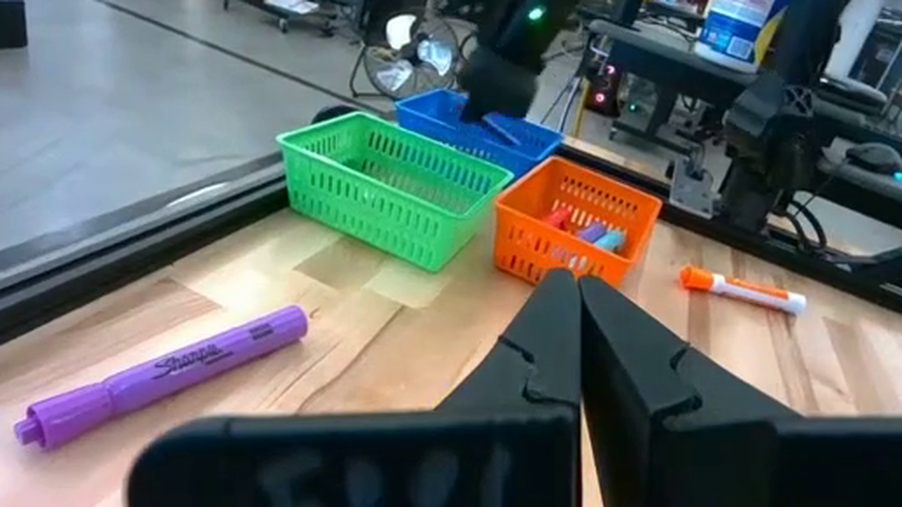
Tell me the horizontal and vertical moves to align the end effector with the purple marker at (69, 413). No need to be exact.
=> Needs 192 mm to the left and 99 mm down to point at the purple marker at (69, 413).
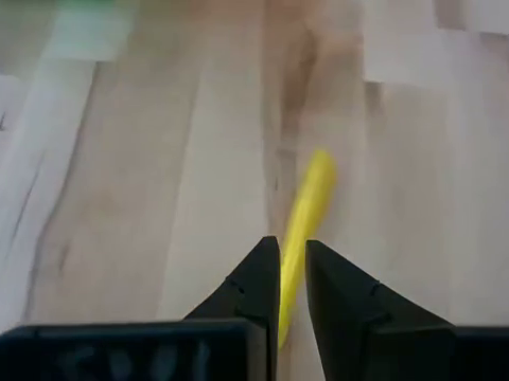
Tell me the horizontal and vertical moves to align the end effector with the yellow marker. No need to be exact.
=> Needs 11 mm to the right and 0 mm up to point at the yellow marker.
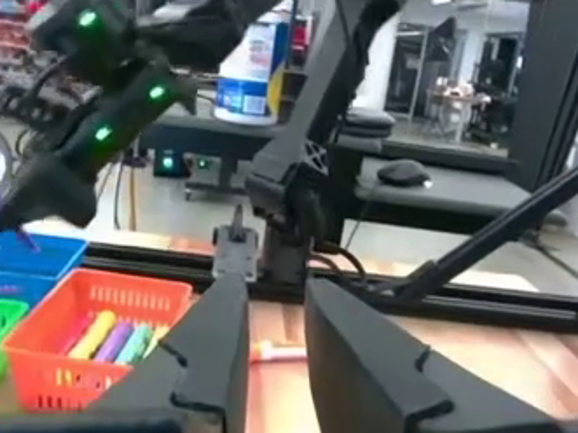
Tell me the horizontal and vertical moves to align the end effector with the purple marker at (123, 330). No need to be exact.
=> Needs 103 mm to the left and 214 mm down to point at the purple marker at (123, 330).
